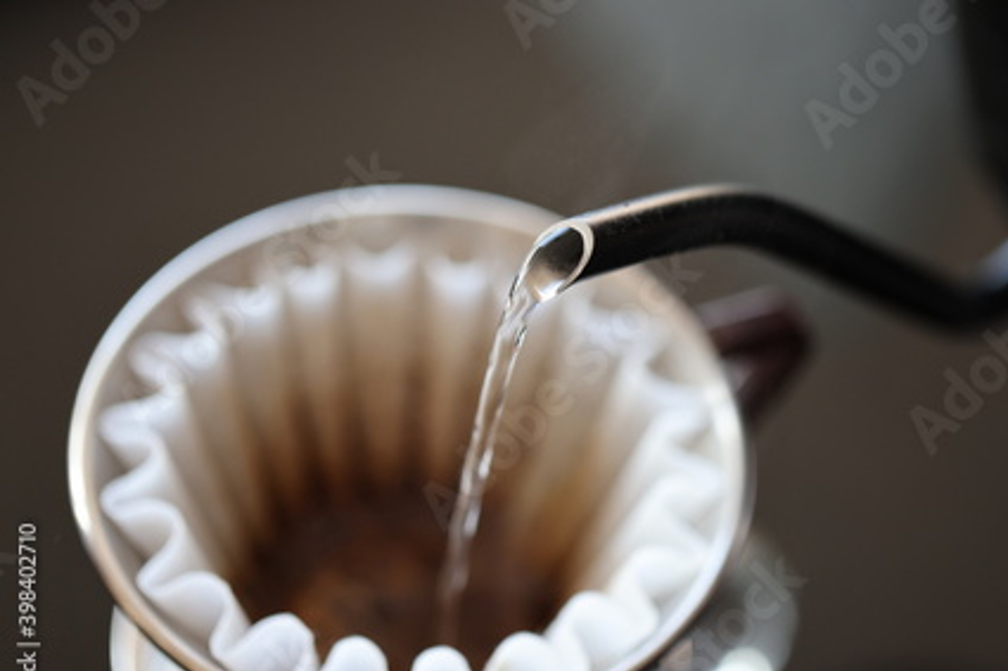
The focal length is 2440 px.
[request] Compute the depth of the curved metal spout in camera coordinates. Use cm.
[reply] Maybe 36 centimetres.
